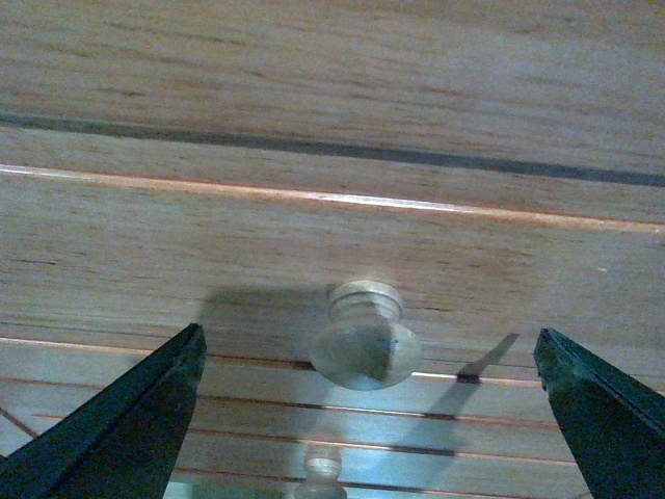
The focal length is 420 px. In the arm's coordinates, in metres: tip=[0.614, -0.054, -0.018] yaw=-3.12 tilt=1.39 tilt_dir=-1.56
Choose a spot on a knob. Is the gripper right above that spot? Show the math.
Knob: pixel (366, 344)
Going straight down, the gripper lands at: (368, 342)
Error right in the image ≈ -0.003 m
Error up in the image ≈ -0.009 m
Image right, in the arm's axes = (cos(yaw), sin(yaw)) = (cos(-3.12), sin(-3.12)) = (-1.000, -0.022)
Image up, in the arm's axes = (-sin(yaw), cos(yaw)) = (0.022, -1.000)
Move = error right · image right + error up · image up = -0.003 · (-1.000, -0.022) + (-0.009) · (0.022, -1.000) = (0.003, 0.009) m
Goal = tip + move = (0.614, -0.054) + (0.003, 0.009) = (0.617, -0.045) m
Length of the move = √(0.003² + 0.009²) = 0.009 m
Lined up (within 0.02 m)? 0.009 < 0.02, so yes
